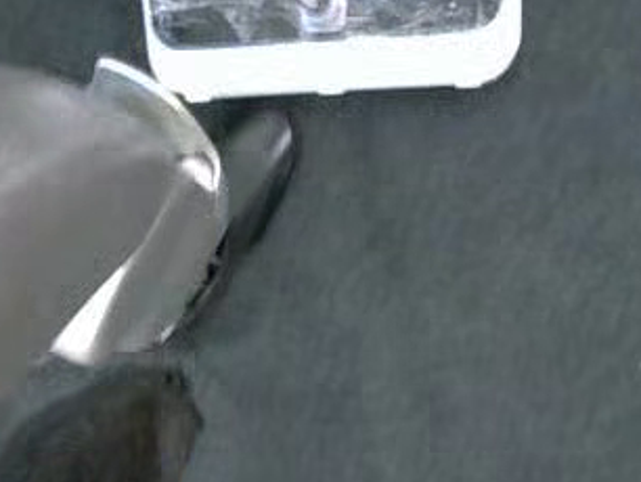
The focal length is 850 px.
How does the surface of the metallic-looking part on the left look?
Smooth and shiny
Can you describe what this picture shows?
A shiny grey gripper reaches in from the left over a dark grey surface, close to a white object with a see-through top at the upper edge.
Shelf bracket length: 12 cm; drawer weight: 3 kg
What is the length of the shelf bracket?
The shelf bracket is 12 cm long.
Tell me the distance from the viewpoint to the black mat seen at x=593, y=160. Round it. Write numbers in words.
Fifty-six centimetres.
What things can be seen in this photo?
There is a white-edged object with a clear top, a shiny grey gripper part, a dark rounded piece beside it, and a dark grey surface.
